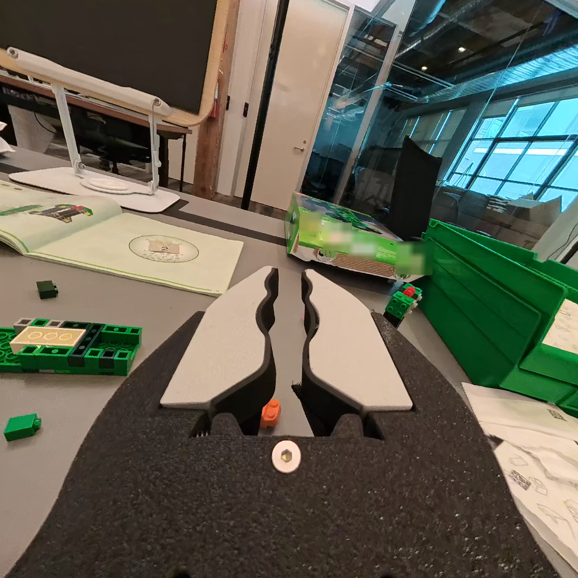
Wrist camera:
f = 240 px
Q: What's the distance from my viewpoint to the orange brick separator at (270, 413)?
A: 16.0 centimetres
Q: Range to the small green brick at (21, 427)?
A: 12.2 centimetres
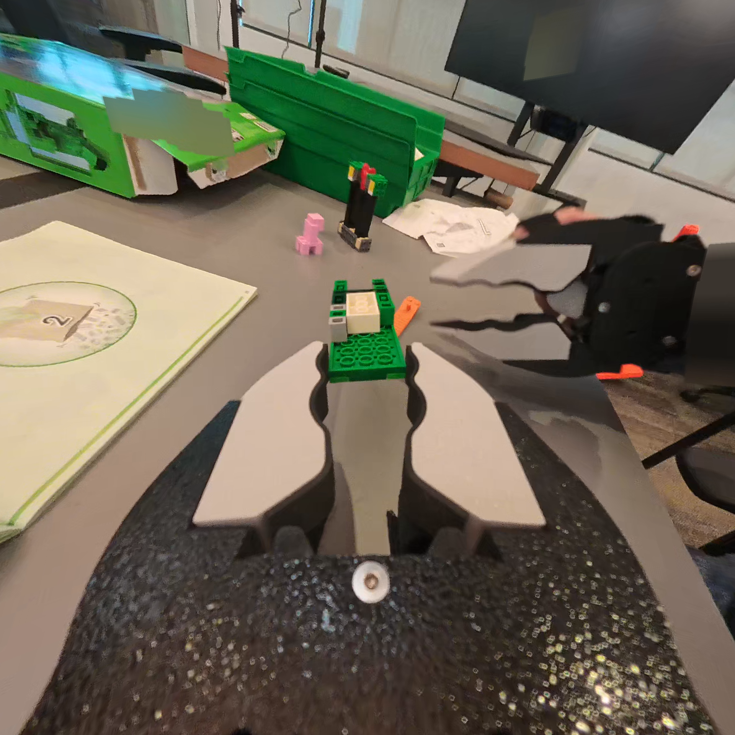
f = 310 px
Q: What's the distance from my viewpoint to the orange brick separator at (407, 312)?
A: 29.5 centimetres
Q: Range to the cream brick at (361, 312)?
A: 15.1 centimetres
